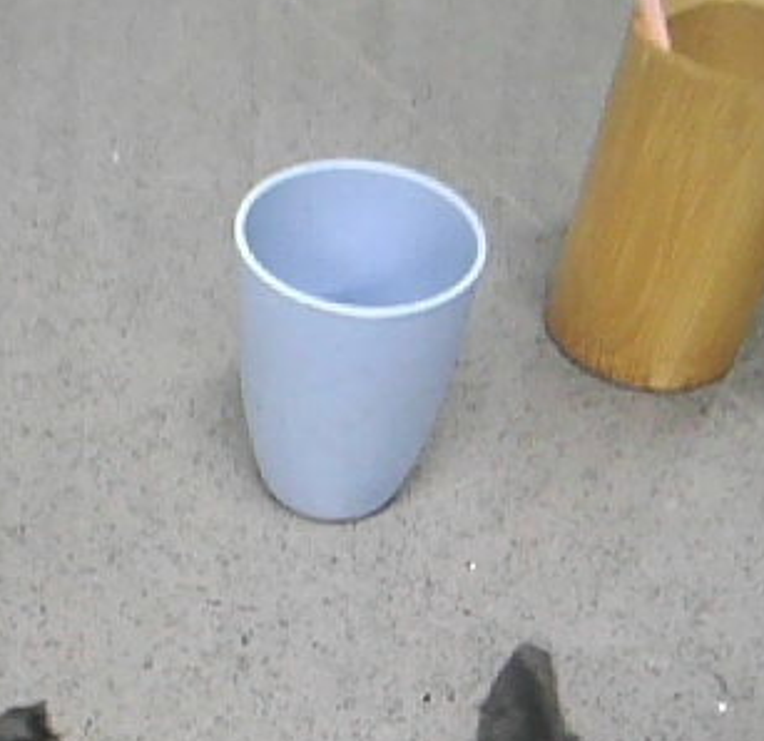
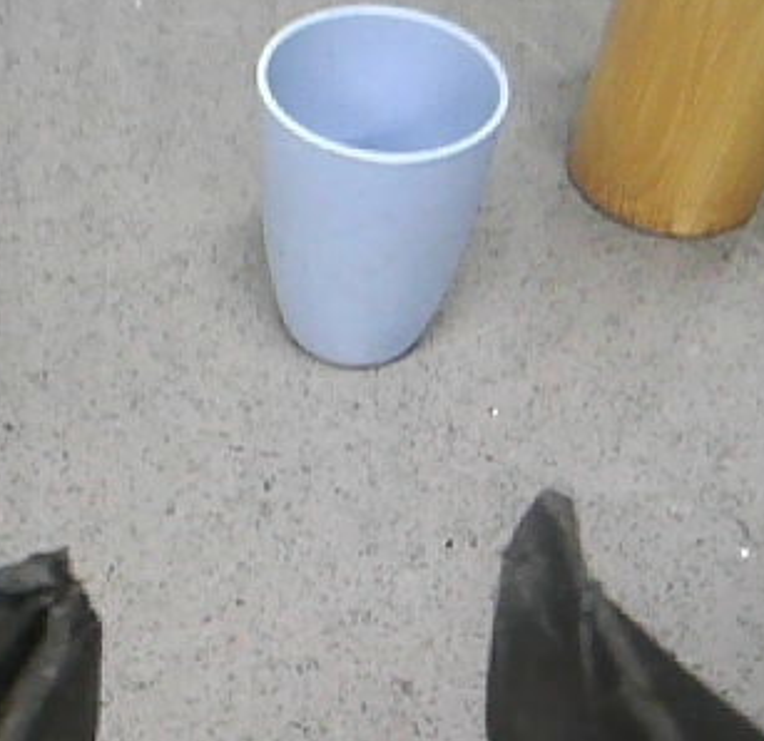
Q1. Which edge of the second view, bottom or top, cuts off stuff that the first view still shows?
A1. top

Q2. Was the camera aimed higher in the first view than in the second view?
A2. yes

